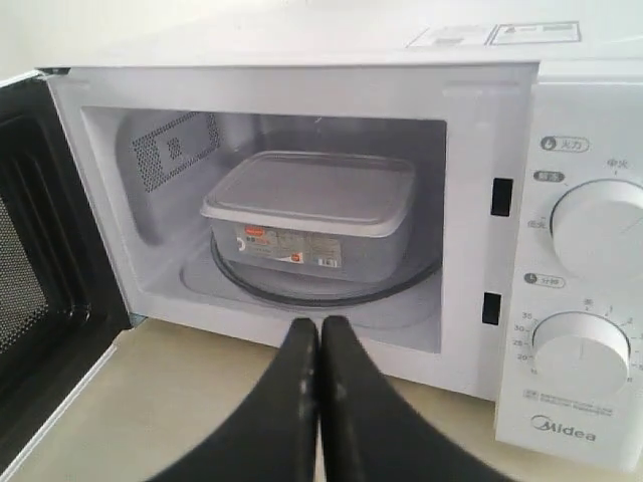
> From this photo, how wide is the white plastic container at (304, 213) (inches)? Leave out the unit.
7.2
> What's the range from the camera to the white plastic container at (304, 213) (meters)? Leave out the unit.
0.407
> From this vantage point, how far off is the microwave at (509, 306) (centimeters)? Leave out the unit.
28.2
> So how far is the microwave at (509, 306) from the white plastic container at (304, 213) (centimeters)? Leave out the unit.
18.2
